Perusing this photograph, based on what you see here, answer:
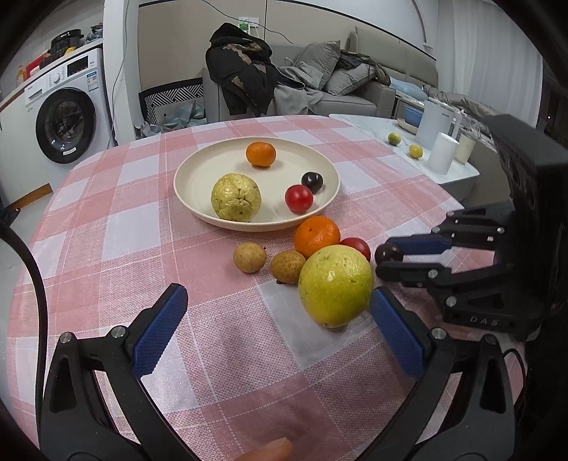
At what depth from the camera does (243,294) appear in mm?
162

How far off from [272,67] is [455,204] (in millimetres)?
1201

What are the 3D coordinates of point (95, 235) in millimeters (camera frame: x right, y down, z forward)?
(-211, 16, 187)

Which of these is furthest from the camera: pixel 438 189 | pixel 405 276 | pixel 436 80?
pixel 436 80

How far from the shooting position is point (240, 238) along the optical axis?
20.5cm

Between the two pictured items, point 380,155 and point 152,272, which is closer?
point 152,272

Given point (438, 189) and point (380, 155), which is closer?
point (438, 189)

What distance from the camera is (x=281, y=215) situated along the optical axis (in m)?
0.227

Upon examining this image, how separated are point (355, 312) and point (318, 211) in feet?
0.338

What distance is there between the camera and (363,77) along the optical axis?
1.275 metres

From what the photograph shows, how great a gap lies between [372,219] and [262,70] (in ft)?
3.469

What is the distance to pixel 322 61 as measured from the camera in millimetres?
1200

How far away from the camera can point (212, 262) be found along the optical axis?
7.13 inches

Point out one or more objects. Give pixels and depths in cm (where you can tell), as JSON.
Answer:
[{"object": "white kettle", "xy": [435, 122], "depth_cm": 66.1}, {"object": "washing machine", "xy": [64, 117]}]

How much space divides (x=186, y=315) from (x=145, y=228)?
115 millimetres

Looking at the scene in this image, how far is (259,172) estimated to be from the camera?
0.939 ft

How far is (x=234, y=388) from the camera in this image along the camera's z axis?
0.353ft

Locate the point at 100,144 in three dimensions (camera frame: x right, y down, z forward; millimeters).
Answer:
(-1053, -457, 913)
